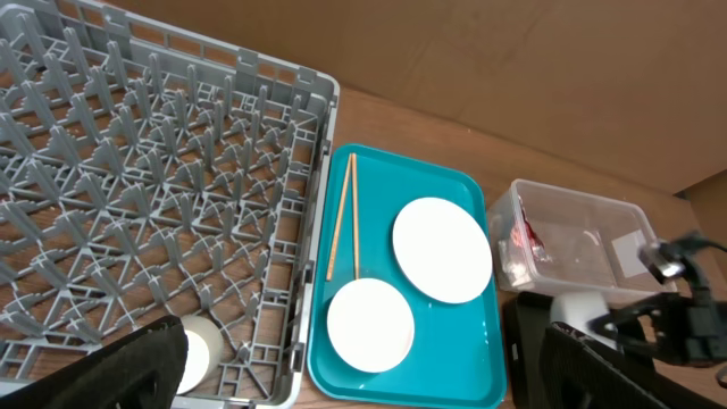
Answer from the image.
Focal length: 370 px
Need the left-right offset of the small white cup at 195,352 wrt the fingertips. Answer in cm. From here, 16 cm to the left.
Along the line the hand is pointing, how far ahead of the fingertips does the small white cup at 195,352 lie (cm)? 17 cm forward.
